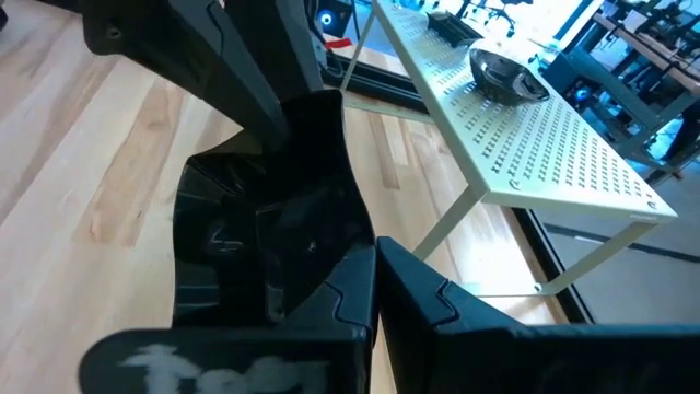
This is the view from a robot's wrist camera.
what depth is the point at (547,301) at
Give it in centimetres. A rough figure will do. 41 centimetres.
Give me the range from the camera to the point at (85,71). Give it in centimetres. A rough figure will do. 38 centimetres.
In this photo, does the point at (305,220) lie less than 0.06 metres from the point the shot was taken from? No.
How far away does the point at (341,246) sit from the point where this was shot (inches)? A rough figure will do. 5 inches.
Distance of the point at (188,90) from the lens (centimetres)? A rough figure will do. 13 centimetres.
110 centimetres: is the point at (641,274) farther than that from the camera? Yes.
